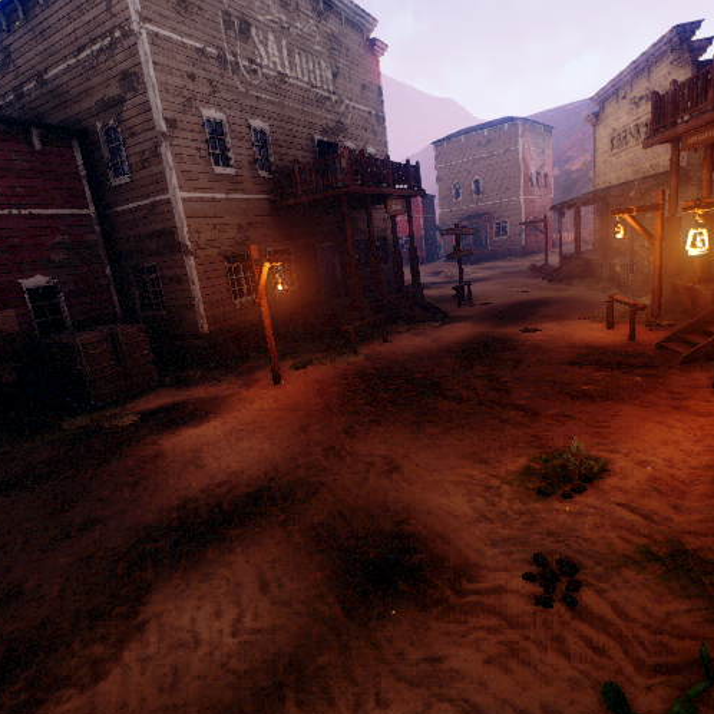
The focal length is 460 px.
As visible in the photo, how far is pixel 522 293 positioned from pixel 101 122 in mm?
17148

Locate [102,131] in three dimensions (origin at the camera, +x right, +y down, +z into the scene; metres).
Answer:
(-7.24, -6.40, 12.99)

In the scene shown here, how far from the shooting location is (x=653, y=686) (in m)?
3.05

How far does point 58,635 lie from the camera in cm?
413

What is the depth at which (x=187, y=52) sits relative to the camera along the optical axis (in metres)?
12.6

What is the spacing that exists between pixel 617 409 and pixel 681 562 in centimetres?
377

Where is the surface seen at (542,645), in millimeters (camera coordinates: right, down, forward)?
(1400, 2189, 3461)

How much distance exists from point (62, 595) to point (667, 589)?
5.74m

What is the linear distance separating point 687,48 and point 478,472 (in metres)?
18.1

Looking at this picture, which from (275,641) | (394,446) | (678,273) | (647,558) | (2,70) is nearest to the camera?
(275,641)

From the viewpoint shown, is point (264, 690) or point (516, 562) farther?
point (516, 562)

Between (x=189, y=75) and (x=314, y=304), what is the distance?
829cm

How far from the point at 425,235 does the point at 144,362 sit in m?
38.7

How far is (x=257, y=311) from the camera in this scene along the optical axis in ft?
49.5

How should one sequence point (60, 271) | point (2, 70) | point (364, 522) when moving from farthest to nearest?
point (2, 70)
point (60, 271)
point (364, 522)

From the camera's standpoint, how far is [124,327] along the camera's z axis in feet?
39.8

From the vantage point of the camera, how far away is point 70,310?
1269cm

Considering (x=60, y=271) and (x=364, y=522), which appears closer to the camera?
(x=364, y=522)

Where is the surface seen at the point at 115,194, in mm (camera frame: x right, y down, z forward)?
(-7087, -4750, 13366)

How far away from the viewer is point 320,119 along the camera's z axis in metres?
18.2

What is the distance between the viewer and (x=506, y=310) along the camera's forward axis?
56.8ft

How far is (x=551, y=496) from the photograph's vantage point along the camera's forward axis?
5339mm
